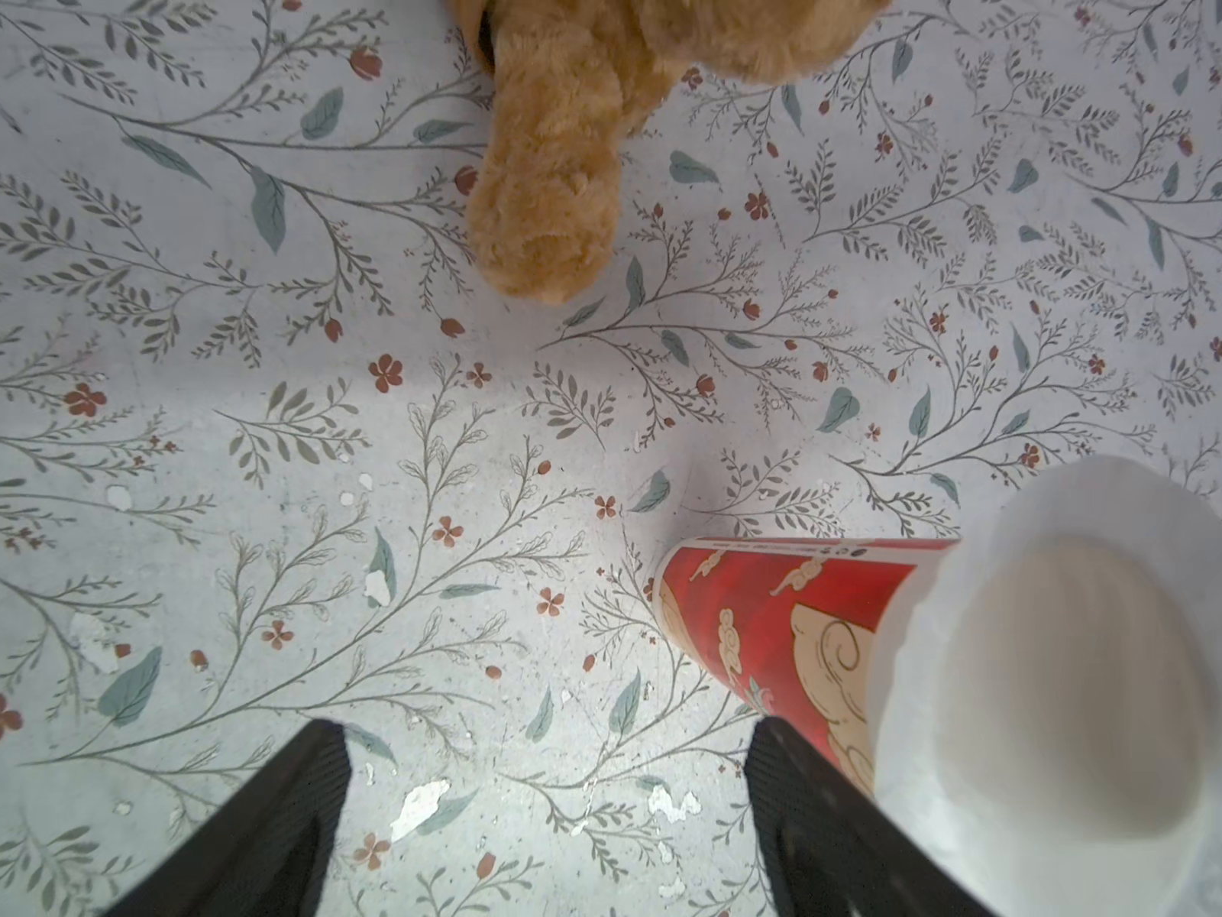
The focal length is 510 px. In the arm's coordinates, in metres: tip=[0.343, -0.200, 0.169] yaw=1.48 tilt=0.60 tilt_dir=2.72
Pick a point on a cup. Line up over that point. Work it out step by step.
Cup: pixel (772, 628)
Going straight down, the gripper lands at: (487, 594)
Error right in the image ≈ 0.081 m
Error up in the image ≈ 0.004 m
Image right, in the arm's axes = (cos(yaw), sin(yaw)) = (cos(1.48), sin(1.48)) = (0.091, 0.996)
Image up, in the arm's axes = (-sin(yaw), cos(yaw)) = (-0.996, 0.091)
Move = error right × image right + error up × image up = 0.081 × (0.091, 0.996) + 0.004 × (-0.996, 0.091) = (0.003, 0.081) m
Goal = tip + move = (0.343, -0.200) + (0.003, 0.081) = (0.346, -0.119) m
Length of the move = √(0.003² + 0.081²) = 0.081 m
Lined up already (within 0.02 m)? 0.081 ≥ 0.02, so no
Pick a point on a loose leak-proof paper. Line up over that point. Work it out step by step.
Loose leak-proof paper: pixel (1129, 509)
Going straight down, the gripper lands at: (487, 594)
Error right in the image ≈ 0.129 m
Error up in the image ≈ 0.041 m
Image right, in the arm's axes = (cos(yaw), sin(yaw)) = (cos(1.48), sin(1.48)) = (0.091, 0.996)
Image up, in the arm's axes = (-sin(yaw), cos(yaw)) = (-0.996, 0.091)
Move = error right × image right + error up × image up = 0.129 × (0.091, 0.996) + 0.041 × (-0.996, 0.091) = (-0.029, 0.132) m
Goal = tip + move = (0.343, -0.200) + (-0.029, 0.132) = (0.314, -0.068) m
Length of the move = √((-0.029)² + 0.132²) = 0.135 m
Lined up already (within 0.02 m)? 0.135 ≥ 0.02, so no
